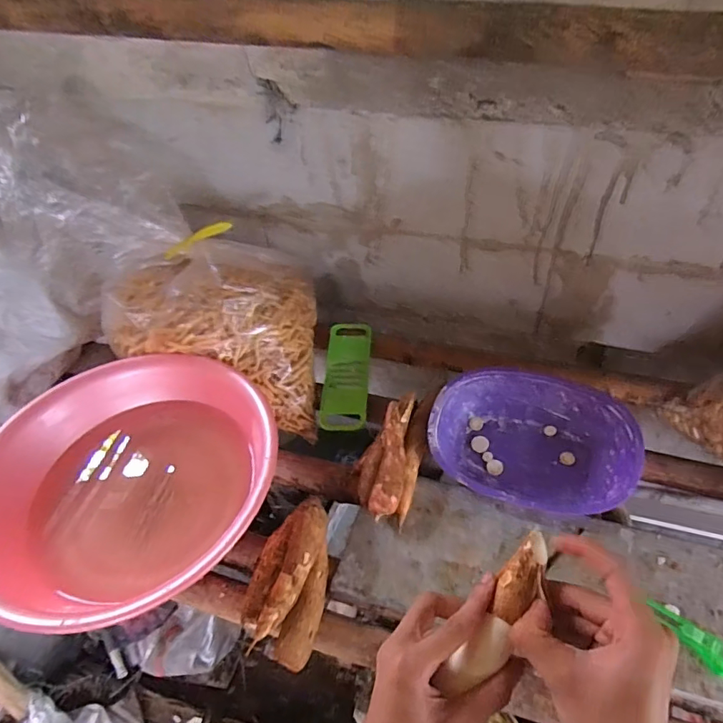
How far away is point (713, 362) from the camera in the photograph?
89.7 centimetres

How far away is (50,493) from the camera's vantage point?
73.5 centimetres

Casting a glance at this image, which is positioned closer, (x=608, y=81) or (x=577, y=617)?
(x=577, y=617)

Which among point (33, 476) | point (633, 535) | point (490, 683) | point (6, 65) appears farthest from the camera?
point (6, 65)

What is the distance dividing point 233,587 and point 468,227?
2.256 feet

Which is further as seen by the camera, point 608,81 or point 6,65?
point 6,65

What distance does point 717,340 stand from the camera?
2.851 ft

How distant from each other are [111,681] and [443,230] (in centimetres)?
146.0

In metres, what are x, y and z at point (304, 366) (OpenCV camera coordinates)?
(-0.094, 0.015, 0.852)

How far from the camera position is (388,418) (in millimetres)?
738

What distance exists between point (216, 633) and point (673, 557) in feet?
3.634

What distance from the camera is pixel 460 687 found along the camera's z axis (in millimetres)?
307

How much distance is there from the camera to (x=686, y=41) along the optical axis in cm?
56.8

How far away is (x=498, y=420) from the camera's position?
814 millimetres

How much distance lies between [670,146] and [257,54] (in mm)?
612

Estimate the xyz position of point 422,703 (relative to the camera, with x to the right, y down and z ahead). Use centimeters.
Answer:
(3.9, 21.9, 29.0)

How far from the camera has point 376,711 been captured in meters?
0.305

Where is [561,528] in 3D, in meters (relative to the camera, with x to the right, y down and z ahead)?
(0.285, 0.239, 0.663)

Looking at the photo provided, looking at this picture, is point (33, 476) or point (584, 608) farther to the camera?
point (33, 476)

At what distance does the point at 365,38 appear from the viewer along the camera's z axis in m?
0.674

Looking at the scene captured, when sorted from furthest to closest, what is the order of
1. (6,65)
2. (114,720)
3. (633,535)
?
(114,720)
(6,65)
(633,535)

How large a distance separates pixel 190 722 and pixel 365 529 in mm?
1051

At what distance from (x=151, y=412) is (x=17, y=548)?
259mm
